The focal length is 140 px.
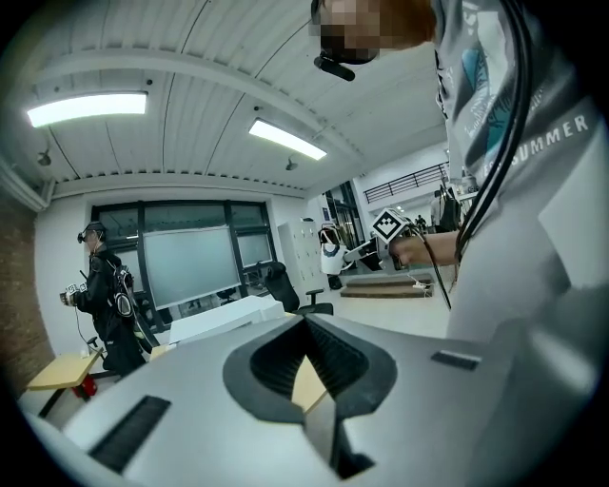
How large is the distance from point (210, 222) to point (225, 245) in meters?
0.59

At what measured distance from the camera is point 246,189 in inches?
115.97

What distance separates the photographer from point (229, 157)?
2080 millimetres

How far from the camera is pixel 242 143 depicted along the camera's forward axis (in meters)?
1.85

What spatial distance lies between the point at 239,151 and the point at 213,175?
0.83 meters

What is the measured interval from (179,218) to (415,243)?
3368 mm

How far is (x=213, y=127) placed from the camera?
54.98 inches

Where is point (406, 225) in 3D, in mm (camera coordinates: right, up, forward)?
(257, 43, 315)

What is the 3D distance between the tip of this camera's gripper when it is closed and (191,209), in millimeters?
3361

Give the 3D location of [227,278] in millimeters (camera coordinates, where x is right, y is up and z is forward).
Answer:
(-1611, -742, 2778)

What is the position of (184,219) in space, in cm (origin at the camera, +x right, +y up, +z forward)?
(-236.0, 47.0, 232.2)

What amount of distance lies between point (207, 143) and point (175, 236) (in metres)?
1.75

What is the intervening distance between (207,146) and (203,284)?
2.43m

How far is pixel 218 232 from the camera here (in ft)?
9.15

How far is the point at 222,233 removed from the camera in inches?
112.46

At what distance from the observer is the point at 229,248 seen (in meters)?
2.92

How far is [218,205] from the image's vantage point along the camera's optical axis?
9.454 ft

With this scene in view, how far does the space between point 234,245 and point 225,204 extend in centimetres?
97.5

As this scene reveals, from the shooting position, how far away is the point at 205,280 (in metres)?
2.44
